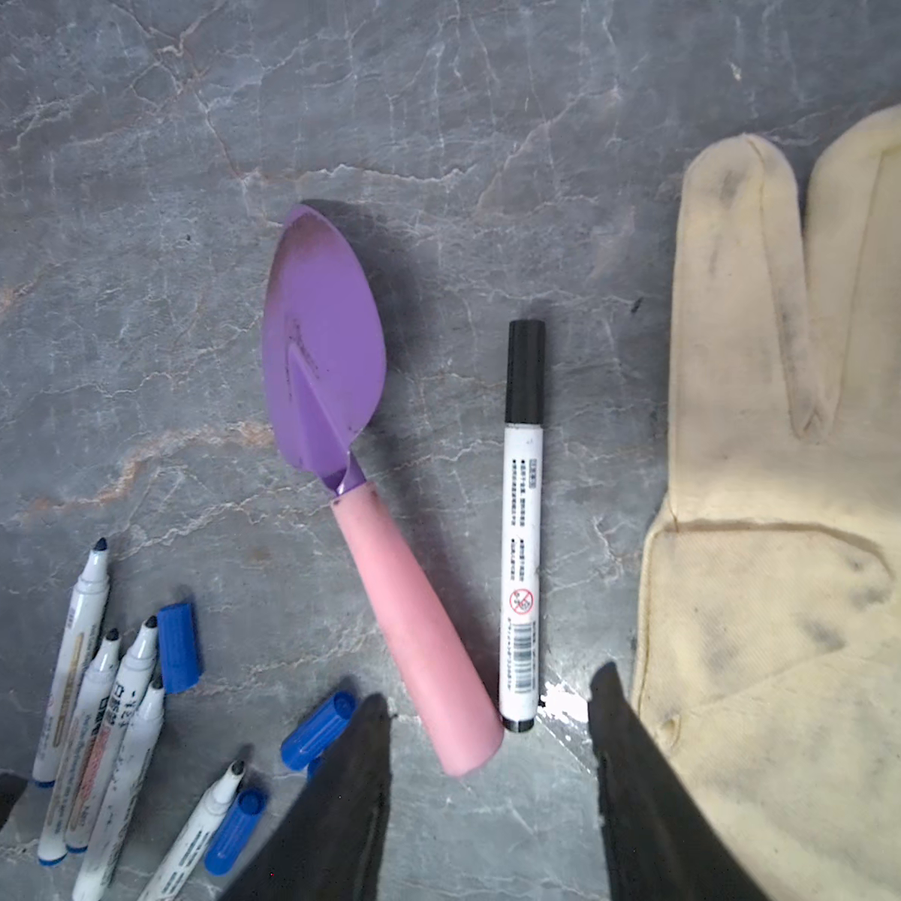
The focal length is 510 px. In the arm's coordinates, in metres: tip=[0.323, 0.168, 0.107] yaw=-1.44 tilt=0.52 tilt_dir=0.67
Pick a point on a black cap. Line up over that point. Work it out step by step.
Black cap: at (526, 329)
Spot straight below the gripper: (560, 573)
Gap right in the picture ≈ -0.009 m
Gap up in the picture ≈ 0.082 m
Picture right, in the arm's axes = (cos(yaw), sin(yaw)) = (cos(-1.44), sin(-1.44)) = (0.130, -0.991)
Picture up, in the arm's axes = (-sin(yaw), cos(yaw)) = (0.991, 0.130)
Move = gap right × picture right + gap up × picture up = -0.009 × (0.130, -0.991) + 0.082 × (0.991, 0.130) = (0.080, 0.020) m
Target = tip + move = (0.323, 0.168) + (0.080, 0.020) = (0.403, 0.188) m
Length of the move = √(0.080² + 0.020²) = 0.082 m
Already lined up (within 0.02 m)? 0.082 ≥ 0.02, so no
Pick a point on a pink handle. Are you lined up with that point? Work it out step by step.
Pink handle: at (451, 702)
Spot straight below the gripper: (560, 573)
Gap right in the picture ≈ -0.034 m
Gap up in the picture ≈ -0.038 m
Picture right, in the arm's axes = (cos(yaw), sin(yaw)) = (cos(-1.44), sin(-1.44)) = (0.130, -0.991)
Picture up, in the arm's axes = (-sin(yaw), cos(yaw)) = (0.991, 0.130)
Move = gap right × picture right + gap up × picture up = -0.034 × (0.130, -0.991) + (-0.038) × (0.991, 0.130) = (-0.042, 0.029) m
Target = tip + move = (0.323, 0.168) + (-0.042, 0.029) = (0.281, 0.197) m
Length of the move = √((-0.042)² + 0.029²) = 0.051 m
Lined up (within 0.02 m)? 0.051 ≥ 0.02, so no
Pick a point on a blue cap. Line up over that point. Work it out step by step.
Blue cap: at (306, 742)
Spot straight below the gripper: (560, 573)
Gap right in the picture ≈ -0.102 m
Gap up in the picture ≈ -0.069 m
Picture right, in the arm's axes = (cos(yaw), sin(yaw)) = (cos(-1.44), sin(-1.44)) = (0.130, -0.991)
Picture up, in the arm's axes = (-sin(yaw), cos(yaw)) = (0.991, 0.130)
Move = gap right × picture right + gap up × picture up = -0.102 × (0.130, -0.991) + (-0.069) × (0.991, 0.130) = (-0.082, 0.092) m
Target = tip + move = (0.323, 0.168) + (-0.082, 0.092) = (0.241, 0.260) m
Length of the move = √((-0.082)² + 0.092²) = 0.123 m
Already lined up (within 0.02 m)? 0.123 ≥ 0.02, so no
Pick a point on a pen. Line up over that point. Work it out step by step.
Pen: at (91, 589)
Spot straight below the gripper: (560, 573)
Gap right in the picture ≈ -0.220 m
Gap up in the picture ≈ -0.021 m
Picture right, in the arm's axes = (cos(yaw), sin(yaw)) = (cos(-1.44), sin(-1.44)) = (0.130, -0.991)
Picture up, in the arm's axes = (-sin(yaw), cos(yaw)) = (0.991, 0.130)
Move = gap right × picture right + gap up × picture up = -0.220 × (0.130, -0.991) + (-0.021) × (0.991, 0.130) = (-0.049, 0.215) m
Target = tip + move = (0.323, 0.168) + (-0.049, 0.215) = (0.274, 0.383) m
Length of the move = √((-0.049)² + 0.215²) = 0.221 m
Already lined up (within 0.02 m)? 0.221 ≥ 0.02, so no
